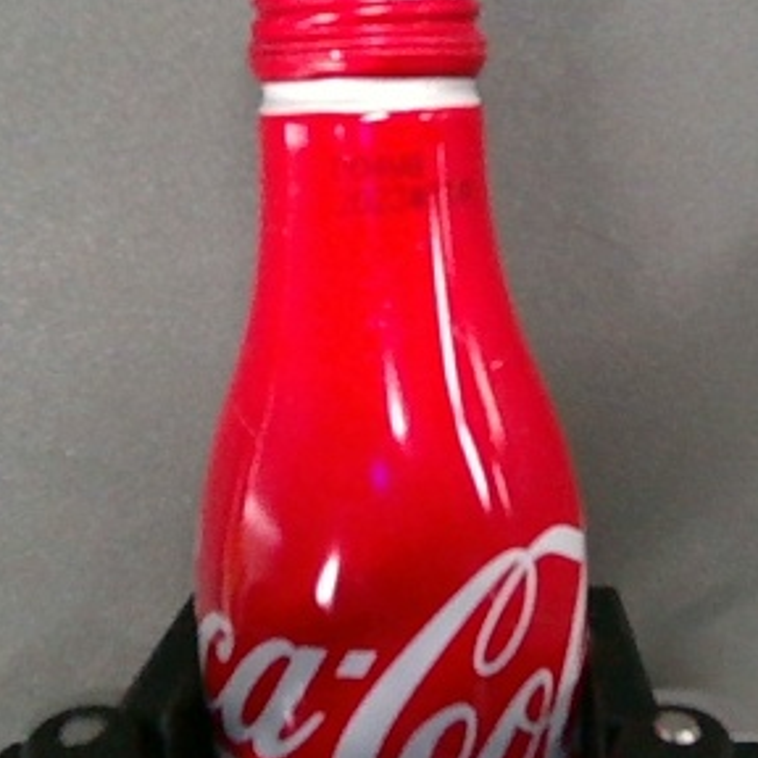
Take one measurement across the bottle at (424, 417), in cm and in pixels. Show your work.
Actual span ~ 4.0 cm
Endpoints: (222, 417), (554, 417)
Span in the image = 554 - 222 = 332 px
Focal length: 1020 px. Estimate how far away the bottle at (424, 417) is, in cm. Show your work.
Distance = focal length * actual span / span in the image = 1020 * 4.0 / 332 = 12.3 cm
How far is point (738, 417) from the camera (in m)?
0.16
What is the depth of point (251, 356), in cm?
12.0
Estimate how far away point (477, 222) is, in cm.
12.0
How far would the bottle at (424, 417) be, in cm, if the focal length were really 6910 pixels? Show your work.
Distance = focal length * actual span / span in the image = 6910 * 4.0 / 332 = 83.3 cm
